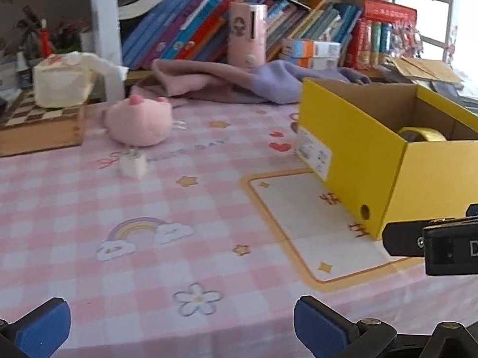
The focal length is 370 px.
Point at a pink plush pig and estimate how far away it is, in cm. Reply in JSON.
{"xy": [137, 121], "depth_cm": 50.5}
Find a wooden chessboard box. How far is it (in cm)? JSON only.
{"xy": [28, 127], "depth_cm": 53.2}
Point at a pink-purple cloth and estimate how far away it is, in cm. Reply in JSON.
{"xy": [275, 81], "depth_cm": 68.7}
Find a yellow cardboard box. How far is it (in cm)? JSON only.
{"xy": [384, 178], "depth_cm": 33.2}
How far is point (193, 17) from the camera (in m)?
0.754
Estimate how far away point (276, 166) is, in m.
0.498
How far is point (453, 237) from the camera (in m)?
0.114
